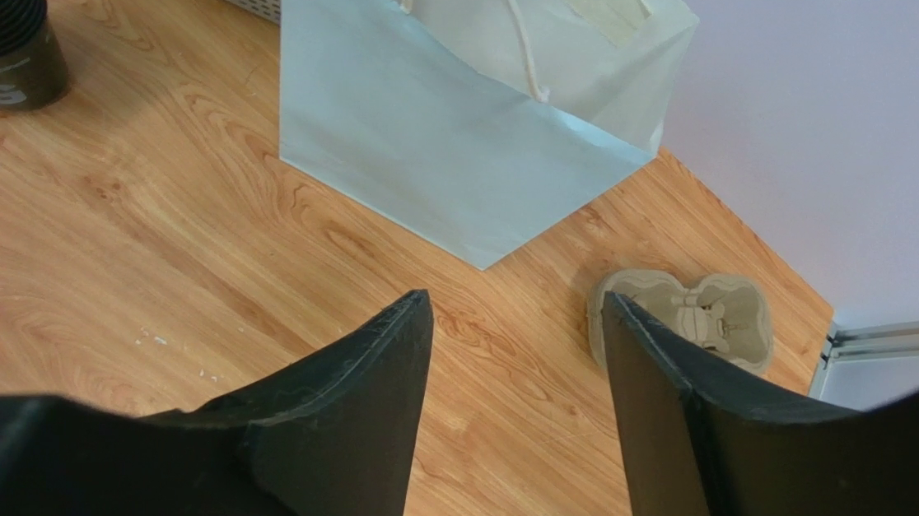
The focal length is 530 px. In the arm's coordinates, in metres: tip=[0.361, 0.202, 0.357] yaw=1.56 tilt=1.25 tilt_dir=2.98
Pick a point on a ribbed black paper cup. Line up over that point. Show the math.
Ribbed black paper cup: at (34, 76)
Going straight down, the gripper lands at: (350, 385)
Offset right in the picture ≈ -0.238 m
Offset up in the picture ≈ 0.194 m
Picture right, in the arm's axes = (cos(yaw), sin(yaw)) = (cos(1.56), sin(1.56)) = (0.011, 1.000)
Picture up, in the arm's axes = (-sin(yaw), cos(yaw)) = (-1.000, 0.011)
Move = offset right × picture right + offset up × picture up = -0.238 × (0.011, 1.000) + 0.194 × (-1.000, 0.011) = (-0.197, -0.236) m
Target = tip + move = (0.361, 0.202) + (-0.197, -0.236) = (0.164, -0.034) m
Length of the move = √((-0.197)² + (-0.236)²) = 0.307 m
Lined up before moving (within 0.02 m)? 0.307 ≥ 0.02, so no
